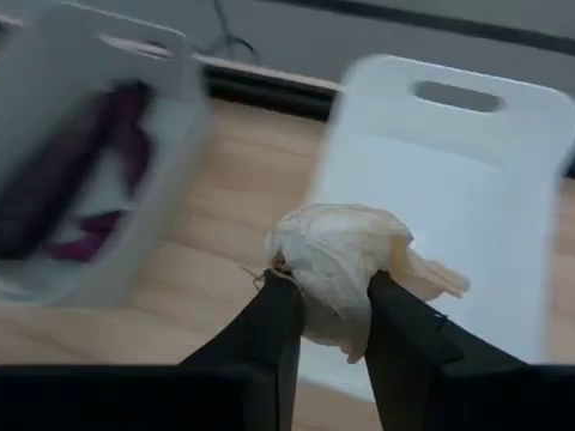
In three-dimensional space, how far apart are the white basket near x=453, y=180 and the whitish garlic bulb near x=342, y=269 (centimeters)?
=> 22.9 centimeters
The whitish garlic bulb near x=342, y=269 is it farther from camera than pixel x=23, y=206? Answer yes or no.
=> no
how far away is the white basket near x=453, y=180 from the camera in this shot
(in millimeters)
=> 289 millimeters
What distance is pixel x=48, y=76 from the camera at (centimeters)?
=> 30.6 centimeters
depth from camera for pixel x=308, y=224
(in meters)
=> 0.101 meters
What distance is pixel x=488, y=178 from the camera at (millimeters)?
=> 286 millimeters
